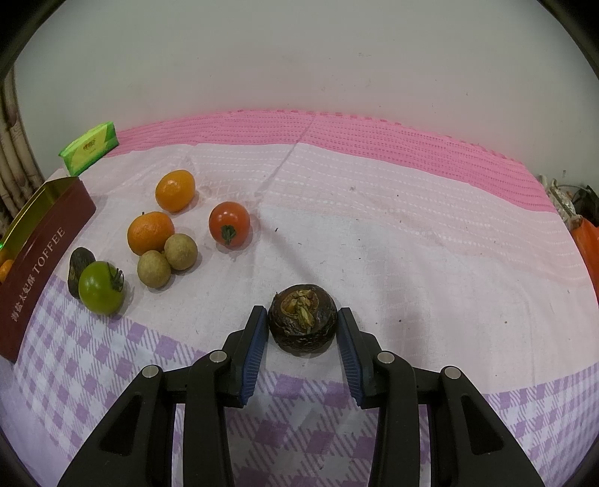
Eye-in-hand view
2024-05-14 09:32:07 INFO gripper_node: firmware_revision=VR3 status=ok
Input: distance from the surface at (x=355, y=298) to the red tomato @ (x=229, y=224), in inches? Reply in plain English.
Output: In the real scene, the surface at (x=355, y=298) and the red tomato @ (x=229, y=224) are separated by 3.6 inches, point to point.
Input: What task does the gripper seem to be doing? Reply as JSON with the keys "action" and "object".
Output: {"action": "grasping", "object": "dark brown round item"}
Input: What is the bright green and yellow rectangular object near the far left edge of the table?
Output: A small packet
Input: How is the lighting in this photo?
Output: The lighting is soft and a bit dim, with darkened corners around the view.
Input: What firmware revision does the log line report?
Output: The log line reports firmware revision VR3.
